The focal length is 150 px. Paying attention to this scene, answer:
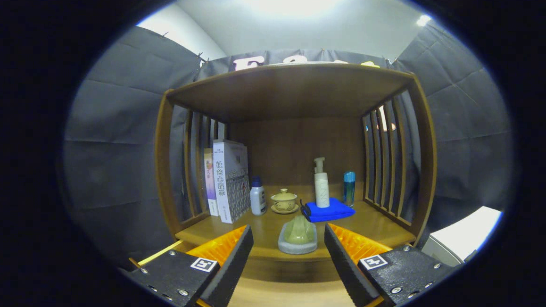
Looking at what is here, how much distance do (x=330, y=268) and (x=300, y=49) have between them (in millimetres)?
1691

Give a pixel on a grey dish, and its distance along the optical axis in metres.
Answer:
[298, 249], 0.212 metres

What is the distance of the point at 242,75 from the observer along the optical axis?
255mm

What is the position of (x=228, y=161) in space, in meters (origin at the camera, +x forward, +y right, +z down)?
(0.390, -0.116, 0.021)

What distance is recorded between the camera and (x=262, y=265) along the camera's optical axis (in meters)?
0.200

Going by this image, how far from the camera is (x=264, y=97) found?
36.8 cm

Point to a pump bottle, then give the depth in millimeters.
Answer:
[321,184], 443 millimeters

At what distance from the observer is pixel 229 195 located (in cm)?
37.6

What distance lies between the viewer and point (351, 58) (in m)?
1.043

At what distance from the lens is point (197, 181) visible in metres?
0.395

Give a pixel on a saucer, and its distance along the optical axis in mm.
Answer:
(285, 210), 424 mm

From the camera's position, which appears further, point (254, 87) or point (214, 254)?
point (254, 87)

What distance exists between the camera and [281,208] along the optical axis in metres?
0.424

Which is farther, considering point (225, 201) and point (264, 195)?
point (264, 195)

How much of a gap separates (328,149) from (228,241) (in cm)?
49.5

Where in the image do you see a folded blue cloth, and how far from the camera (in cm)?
[327, 210], 38.0 cm

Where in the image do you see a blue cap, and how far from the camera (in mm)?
[257, 182], 435 mm

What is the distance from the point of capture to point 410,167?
2.438ft

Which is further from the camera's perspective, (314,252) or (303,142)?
(303,142)

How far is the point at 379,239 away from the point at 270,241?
0.227 metres

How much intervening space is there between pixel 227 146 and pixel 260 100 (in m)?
0.160

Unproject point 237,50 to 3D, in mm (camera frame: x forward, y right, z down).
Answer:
(1708, -555, -1707)

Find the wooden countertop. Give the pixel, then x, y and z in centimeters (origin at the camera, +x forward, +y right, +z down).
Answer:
[207,231], at (30.3, -16.4, 21.1)
